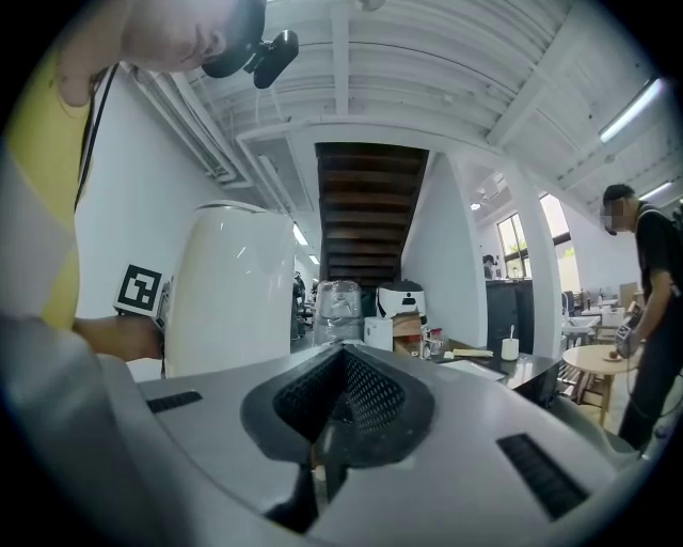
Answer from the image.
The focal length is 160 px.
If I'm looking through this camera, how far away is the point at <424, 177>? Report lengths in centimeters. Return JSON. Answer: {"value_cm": 184}
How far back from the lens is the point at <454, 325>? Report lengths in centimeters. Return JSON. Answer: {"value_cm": 132}
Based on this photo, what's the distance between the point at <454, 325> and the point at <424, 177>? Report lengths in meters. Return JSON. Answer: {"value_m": 1.82}
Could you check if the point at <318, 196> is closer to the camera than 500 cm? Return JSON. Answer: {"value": true}
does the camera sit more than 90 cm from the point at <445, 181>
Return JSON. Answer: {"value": true}
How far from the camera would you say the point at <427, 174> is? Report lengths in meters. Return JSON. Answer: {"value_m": 1.75}
